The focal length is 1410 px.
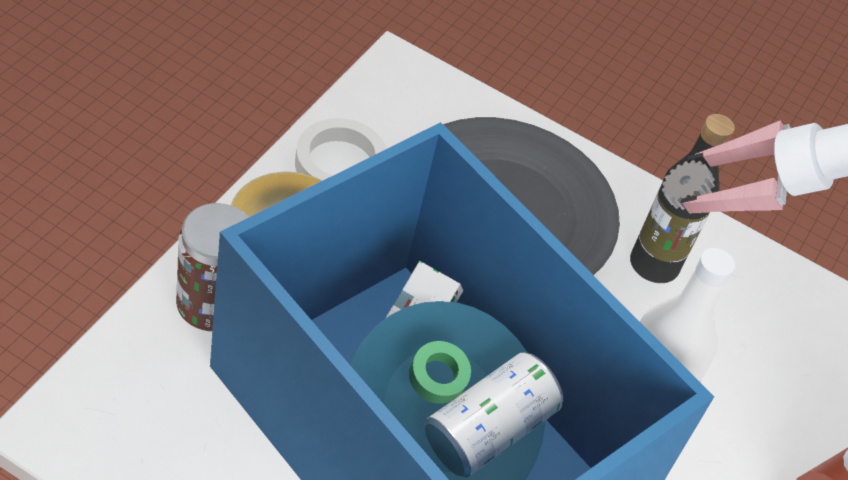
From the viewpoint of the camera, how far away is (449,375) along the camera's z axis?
1.363 meters

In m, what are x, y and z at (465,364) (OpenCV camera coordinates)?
(0.039, 0.117, 1.315)

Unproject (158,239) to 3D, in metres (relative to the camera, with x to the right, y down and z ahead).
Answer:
(-0.495, -0.001, 2.622)

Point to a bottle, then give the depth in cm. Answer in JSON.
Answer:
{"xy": [672, 225], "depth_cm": 151.0}

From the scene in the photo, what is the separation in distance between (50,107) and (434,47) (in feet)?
2.717

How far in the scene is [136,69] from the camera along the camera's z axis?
113.46 inches

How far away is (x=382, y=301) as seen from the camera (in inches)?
59.26

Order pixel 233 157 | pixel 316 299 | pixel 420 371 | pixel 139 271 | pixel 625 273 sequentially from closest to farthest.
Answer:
pixel 420 371, pixel 316 299, pixel 625 273, pixel 139 271, pixel 233 157

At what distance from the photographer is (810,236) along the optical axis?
9.491 feet

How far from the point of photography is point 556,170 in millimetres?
1658

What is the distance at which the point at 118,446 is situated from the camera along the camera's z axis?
1.351 metres

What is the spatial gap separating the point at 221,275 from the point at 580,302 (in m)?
0.333

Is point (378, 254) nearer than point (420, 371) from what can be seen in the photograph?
No

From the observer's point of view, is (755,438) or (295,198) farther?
(755,438)

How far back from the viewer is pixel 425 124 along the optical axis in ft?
5.519

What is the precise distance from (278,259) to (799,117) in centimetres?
204.4

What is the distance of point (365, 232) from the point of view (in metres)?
1.416

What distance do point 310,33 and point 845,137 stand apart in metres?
1.888
